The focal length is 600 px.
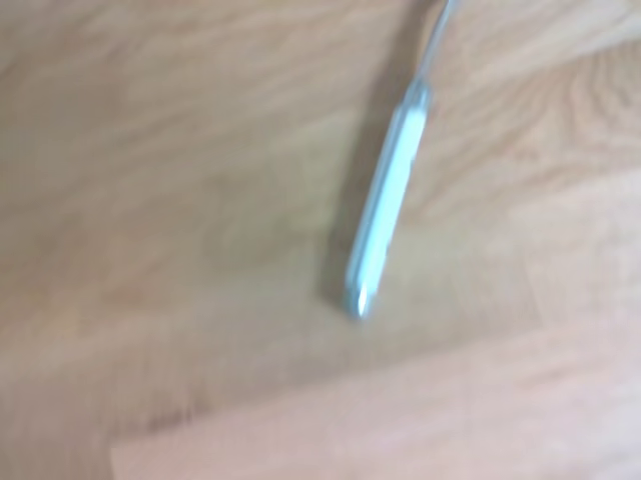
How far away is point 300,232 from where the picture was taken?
0.259m

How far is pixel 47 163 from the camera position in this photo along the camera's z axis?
0.902ft

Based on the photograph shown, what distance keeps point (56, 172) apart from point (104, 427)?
116 mm

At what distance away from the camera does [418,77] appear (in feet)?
0.834

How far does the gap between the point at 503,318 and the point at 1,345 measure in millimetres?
221

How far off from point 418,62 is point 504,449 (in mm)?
164

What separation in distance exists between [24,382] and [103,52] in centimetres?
15.3

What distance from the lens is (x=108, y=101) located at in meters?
0.273

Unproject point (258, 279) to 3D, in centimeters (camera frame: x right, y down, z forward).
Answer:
(-3.0, 1.6, 26.0)

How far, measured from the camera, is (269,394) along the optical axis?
25.8 cm

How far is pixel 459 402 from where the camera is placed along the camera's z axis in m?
0.248

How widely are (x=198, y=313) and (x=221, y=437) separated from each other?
54 mm

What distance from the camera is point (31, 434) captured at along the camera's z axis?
0.270 meters

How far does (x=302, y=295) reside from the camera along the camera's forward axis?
0.843ft

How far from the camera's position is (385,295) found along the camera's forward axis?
0.253 meters

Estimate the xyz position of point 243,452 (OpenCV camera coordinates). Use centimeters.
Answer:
(-3.6, 9.0, 25.8)

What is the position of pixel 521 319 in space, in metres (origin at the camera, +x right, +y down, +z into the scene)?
(0.078, 0.031, 0.245)

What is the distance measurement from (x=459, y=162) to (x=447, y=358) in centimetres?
8.2
